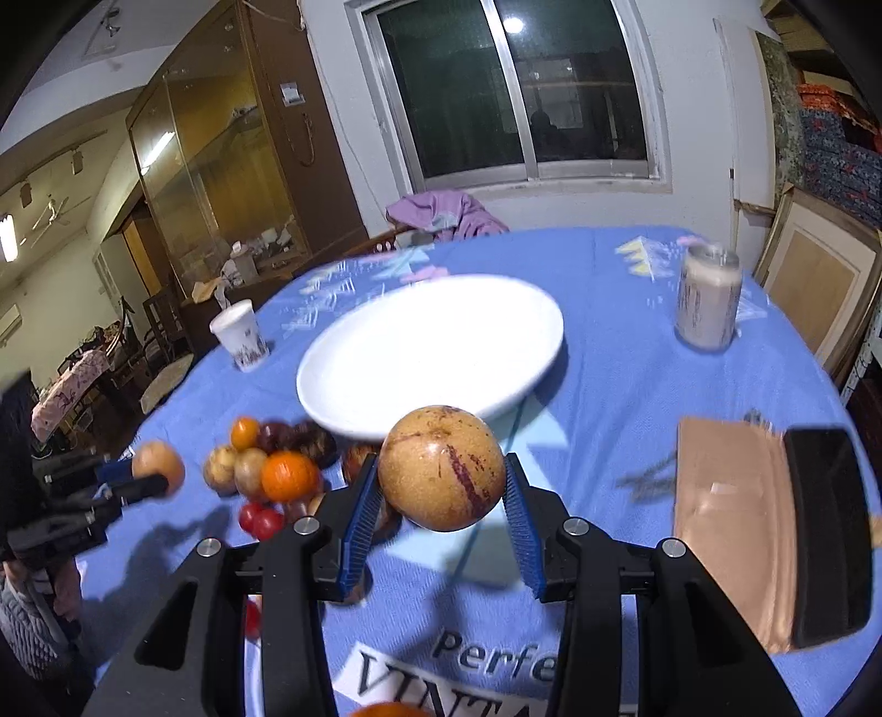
Looking at the larger yellow-brown fruit at (441,466) and the white paper cup at (241,340), which would measure shorter in length if you took a ruler to it?
A: the larger yellow-brown fruit
B: the white paper cup
A
In camera depth, does carrying the larger yellow-brown fruit at (441,466) to the white plate at (430,353) take it farther from the lens or closer to the lens?
A: closer
B: farther
B
To get to the white paper cup at (241,340), must the white plate at (430,353) move right or left in the picture?
A: left
B: right
A
